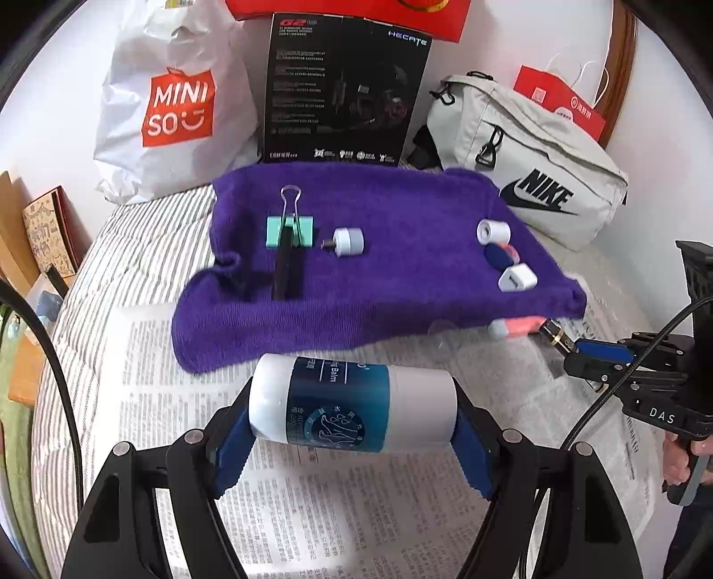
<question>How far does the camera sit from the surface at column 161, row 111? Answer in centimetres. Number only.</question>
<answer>17.8</answer>
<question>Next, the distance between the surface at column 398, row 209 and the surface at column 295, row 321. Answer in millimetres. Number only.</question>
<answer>205</answer>
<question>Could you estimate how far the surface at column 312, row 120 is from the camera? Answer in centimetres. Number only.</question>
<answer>30.6</answer>
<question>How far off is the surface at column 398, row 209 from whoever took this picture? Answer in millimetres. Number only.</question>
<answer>301</answer>
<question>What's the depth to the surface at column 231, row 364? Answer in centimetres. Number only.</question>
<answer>16.6</answer>
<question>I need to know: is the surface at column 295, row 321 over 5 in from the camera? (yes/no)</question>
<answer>yes</answer>
